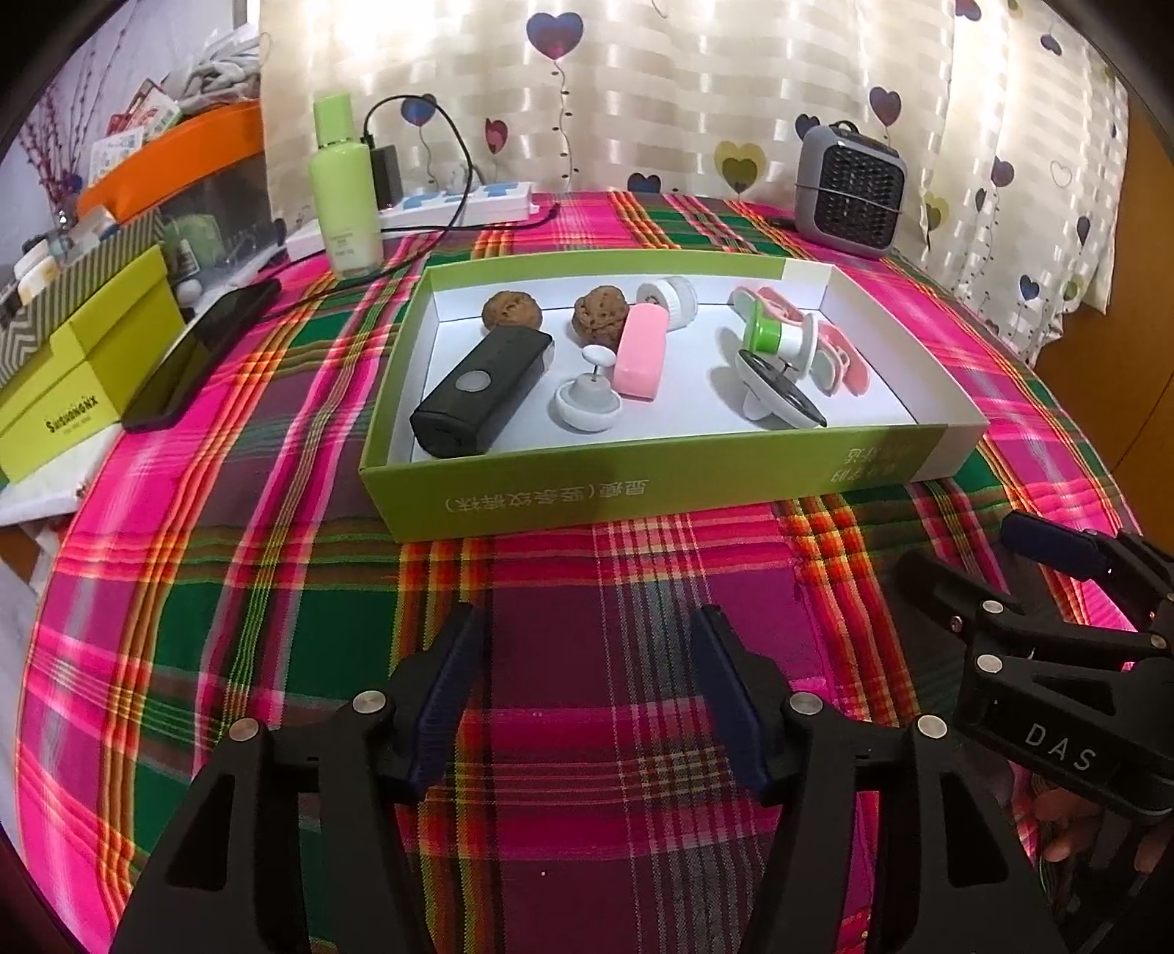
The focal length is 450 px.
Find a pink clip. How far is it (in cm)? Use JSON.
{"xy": [637, 369], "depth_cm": 16.6}
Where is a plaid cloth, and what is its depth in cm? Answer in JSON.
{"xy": [230, 574], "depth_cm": 12.8}
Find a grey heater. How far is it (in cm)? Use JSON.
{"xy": [850, 187], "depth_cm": 29.7}
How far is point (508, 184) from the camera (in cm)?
36.7
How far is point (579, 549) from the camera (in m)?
0.138
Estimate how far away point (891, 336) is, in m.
0.187
